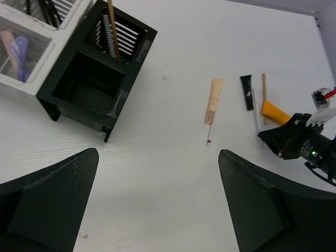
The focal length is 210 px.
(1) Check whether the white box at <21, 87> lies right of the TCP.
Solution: no
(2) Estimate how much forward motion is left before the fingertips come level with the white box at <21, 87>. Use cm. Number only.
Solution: 12.3
